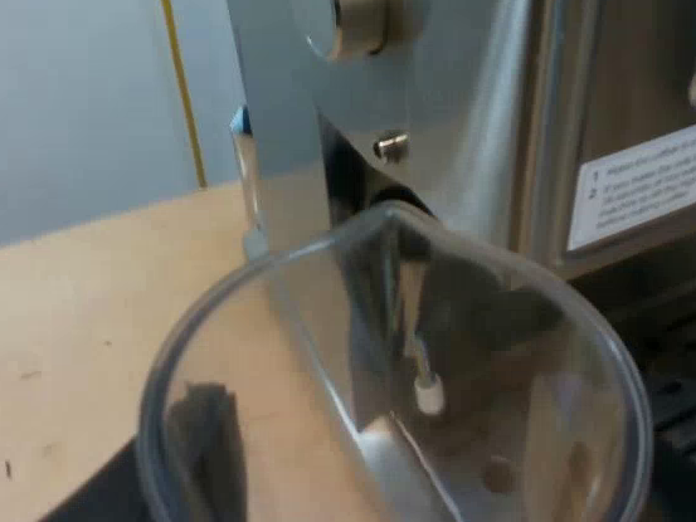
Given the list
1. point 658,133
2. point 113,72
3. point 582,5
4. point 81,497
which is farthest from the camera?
point 113,72

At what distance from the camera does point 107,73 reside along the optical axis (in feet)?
3.411

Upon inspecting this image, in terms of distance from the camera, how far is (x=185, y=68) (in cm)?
108.4

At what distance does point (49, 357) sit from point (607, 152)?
42.0 centimetres

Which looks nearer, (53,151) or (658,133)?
(658,133)

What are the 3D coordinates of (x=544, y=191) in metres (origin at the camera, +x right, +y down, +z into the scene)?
(0.043, -0.015, 0.168)

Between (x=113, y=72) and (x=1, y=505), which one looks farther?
(x=113, y=72)

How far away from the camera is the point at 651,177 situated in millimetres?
175

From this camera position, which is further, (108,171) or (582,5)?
(108,171)

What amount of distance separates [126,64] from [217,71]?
0.127 meters

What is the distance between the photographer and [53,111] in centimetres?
103.8

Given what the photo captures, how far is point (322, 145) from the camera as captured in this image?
0.930ft

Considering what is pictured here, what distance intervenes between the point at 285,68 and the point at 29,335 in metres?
0.310

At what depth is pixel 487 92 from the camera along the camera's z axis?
16.8 centimetres

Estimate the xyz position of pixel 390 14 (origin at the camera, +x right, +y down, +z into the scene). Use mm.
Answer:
(11, -64, 200)

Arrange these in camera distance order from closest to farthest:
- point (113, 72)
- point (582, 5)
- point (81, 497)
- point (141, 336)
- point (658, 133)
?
1. point (81, 497)
2. point (582, 5)
3. point (658, 133)
4. point (141, 336)
5. point (113, 72)

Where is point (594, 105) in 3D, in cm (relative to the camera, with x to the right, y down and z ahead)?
(5.0, -3.2, 15.6)

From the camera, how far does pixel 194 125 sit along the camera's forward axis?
1.127m

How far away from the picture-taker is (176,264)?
1.822ft

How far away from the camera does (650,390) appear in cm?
37.6

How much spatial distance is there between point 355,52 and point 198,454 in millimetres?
139

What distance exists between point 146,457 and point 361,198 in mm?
211

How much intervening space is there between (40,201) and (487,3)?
41.23 inches
